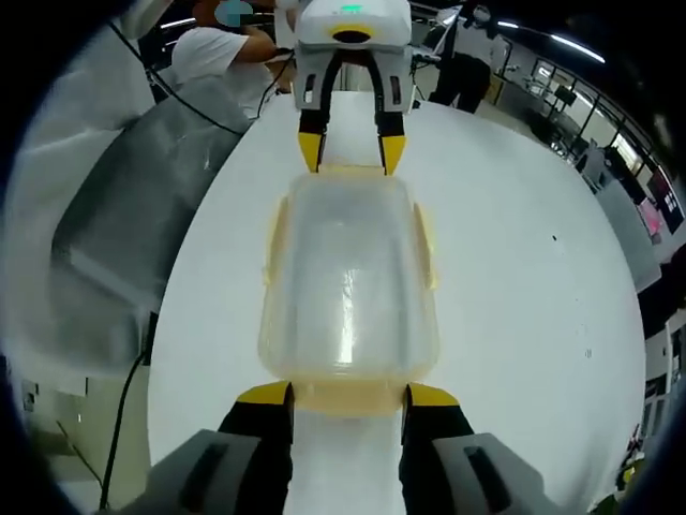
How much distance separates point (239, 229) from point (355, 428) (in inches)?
9.85

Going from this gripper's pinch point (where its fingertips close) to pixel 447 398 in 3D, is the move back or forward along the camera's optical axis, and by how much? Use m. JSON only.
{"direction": "back", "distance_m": 0.047}

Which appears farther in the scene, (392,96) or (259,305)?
(259,305)

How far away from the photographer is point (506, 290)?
0.224 metres

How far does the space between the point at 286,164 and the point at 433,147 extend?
0.874ft

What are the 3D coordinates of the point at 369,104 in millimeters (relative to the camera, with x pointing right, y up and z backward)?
(61, 409, -438)

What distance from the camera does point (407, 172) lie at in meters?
0.309

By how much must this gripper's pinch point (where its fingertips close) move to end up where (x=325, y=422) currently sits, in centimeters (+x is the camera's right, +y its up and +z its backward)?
(-2.8, -7.4, -3.6)

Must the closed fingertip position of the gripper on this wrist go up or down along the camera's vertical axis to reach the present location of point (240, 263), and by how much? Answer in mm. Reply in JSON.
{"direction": "up", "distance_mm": 65}

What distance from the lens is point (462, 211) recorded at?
0.276m

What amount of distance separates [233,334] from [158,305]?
125 millimetres

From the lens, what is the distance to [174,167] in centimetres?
26.2

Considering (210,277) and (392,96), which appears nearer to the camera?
(392,96)

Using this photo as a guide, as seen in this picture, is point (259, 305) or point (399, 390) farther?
point (259, 305)

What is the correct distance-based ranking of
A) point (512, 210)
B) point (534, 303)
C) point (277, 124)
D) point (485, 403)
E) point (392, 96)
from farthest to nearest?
point (277, 124) > point (512, 210) > point (534, 303) > point (485, 403) > point (392, 96)

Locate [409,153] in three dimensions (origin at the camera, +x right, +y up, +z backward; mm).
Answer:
(111, 201, -334)

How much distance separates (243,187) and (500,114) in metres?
4.322

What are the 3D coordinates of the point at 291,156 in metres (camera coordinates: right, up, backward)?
(-0.085, 0.187, -0.321)

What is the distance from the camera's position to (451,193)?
0.292 m

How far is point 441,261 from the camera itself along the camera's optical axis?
0.783ft

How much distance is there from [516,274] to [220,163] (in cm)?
52.7

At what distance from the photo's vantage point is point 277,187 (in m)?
0.286

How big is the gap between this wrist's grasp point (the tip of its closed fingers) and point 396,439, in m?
0.102

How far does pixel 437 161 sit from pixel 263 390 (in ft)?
1.297

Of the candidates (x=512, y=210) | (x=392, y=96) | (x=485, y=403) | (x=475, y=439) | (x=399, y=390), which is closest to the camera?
(x=475, y=439)

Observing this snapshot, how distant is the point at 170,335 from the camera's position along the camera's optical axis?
0.620ft

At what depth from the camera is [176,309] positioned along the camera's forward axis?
0.203m
